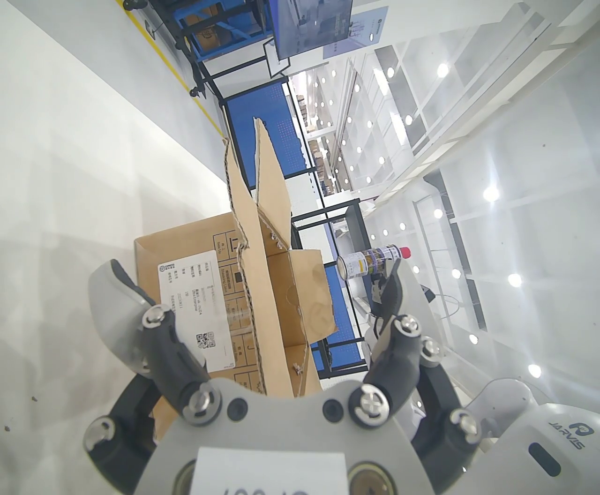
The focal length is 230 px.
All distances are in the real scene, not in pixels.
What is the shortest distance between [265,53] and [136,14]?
4.833 feet

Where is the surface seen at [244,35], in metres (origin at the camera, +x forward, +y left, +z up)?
(2.410, 0.480, 2.452)

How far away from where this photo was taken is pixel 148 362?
0.233 feet

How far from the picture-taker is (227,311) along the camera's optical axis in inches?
8.69

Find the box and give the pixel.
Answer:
[244,291]

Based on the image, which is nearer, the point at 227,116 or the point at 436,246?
the point at 227,116

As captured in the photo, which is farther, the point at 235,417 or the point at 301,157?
the point at 301,157

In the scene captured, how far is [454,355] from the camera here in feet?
16.71

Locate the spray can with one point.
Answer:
[370, 259]

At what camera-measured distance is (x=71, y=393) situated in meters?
0.16

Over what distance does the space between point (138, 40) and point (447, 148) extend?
16.615 ft

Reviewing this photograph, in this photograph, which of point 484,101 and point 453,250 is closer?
point 484,101

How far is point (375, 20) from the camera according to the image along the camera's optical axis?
8.303ft

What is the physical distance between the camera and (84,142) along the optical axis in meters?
0.23

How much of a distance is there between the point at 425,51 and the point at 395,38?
1431 millimetres

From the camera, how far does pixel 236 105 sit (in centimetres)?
343.9

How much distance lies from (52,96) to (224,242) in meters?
0.22

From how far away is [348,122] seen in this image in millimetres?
6154

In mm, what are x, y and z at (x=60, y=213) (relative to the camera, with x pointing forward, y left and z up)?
(188, 202, 33)
